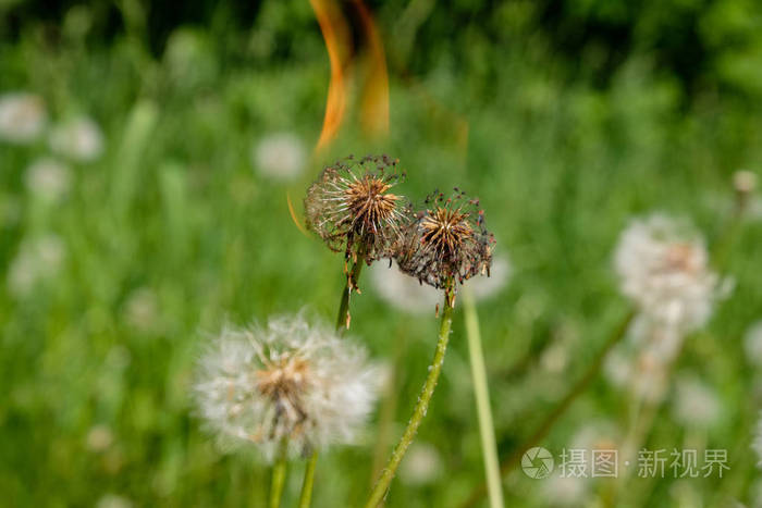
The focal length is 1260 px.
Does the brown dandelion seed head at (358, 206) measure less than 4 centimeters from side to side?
yep

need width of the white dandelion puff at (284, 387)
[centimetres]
4.8 centimeters wide.

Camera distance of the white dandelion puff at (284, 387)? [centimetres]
About 32.8 centimeters.

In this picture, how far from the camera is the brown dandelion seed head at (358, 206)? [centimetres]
28.1 centimeters or so.

